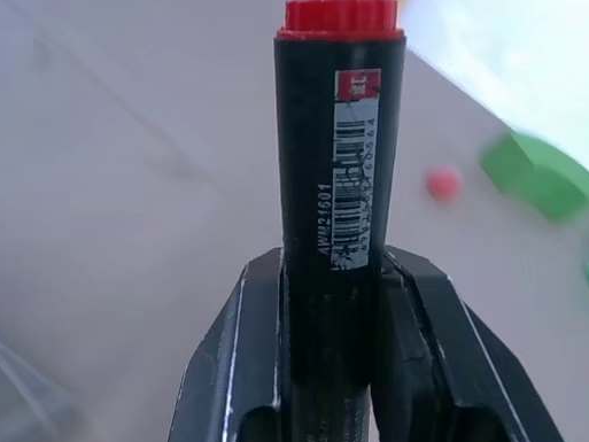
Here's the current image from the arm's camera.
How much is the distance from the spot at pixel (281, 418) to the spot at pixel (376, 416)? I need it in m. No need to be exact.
It's about 0.03 m.
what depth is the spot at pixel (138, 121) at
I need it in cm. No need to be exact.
34 cm, roughly.
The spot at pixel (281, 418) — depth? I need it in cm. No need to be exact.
Roughly 6 cm from the viewpoint.
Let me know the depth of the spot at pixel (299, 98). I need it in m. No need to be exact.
It's 0.06 m away.
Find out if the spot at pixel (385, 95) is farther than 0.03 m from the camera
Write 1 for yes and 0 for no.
1
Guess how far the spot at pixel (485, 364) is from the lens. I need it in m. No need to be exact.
Depth: 0.06 m.
